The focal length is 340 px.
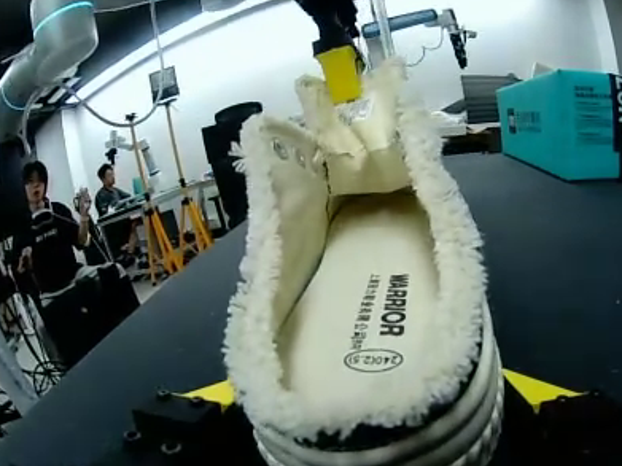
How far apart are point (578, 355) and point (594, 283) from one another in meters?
0.064

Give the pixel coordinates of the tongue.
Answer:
(353,131)

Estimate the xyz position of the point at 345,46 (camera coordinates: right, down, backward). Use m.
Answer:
(0.018, -0.125, -0.200)

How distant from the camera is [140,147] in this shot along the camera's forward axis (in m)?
3.332

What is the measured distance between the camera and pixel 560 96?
296 mm

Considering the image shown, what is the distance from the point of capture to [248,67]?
11.387 feet

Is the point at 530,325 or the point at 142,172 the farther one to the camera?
the point at 142,172

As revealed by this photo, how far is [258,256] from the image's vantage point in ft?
0.331

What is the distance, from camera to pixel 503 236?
0.219 meters

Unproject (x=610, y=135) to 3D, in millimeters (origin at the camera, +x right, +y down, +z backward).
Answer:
(364, -133, -281)

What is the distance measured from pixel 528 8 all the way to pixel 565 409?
407.2 cm

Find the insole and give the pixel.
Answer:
(380, 298)

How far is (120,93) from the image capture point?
13.137 ft

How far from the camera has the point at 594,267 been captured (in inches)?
5.60

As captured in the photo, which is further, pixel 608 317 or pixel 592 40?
pixel 592 40

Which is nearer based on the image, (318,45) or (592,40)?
(318,45)

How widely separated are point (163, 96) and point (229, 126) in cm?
135.3

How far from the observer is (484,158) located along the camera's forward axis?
611mm

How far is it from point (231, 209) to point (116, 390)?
6.491ft
